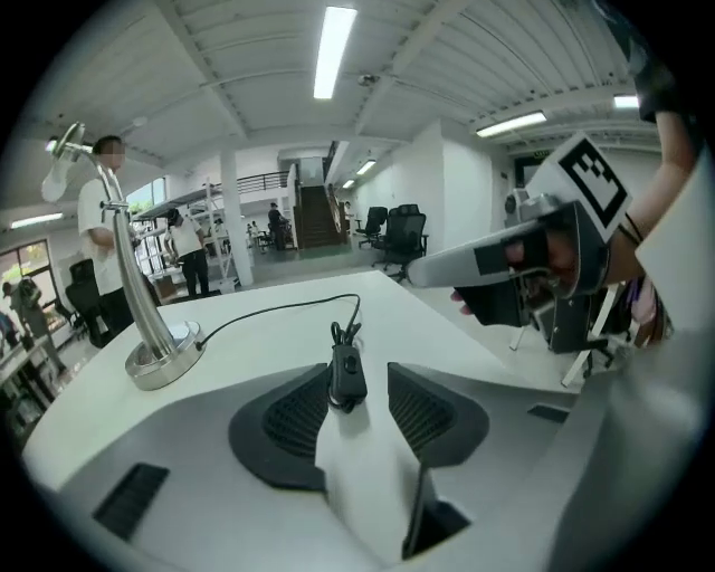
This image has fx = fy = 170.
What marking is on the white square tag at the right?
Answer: It has a black square border with a blocky black-and-white pattern inside.
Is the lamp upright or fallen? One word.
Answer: Upright
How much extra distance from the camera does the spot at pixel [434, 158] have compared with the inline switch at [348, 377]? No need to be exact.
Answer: 2354 mm
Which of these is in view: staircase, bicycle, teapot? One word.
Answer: Staircase
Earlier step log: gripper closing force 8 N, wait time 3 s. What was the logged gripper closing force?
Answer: 8 N
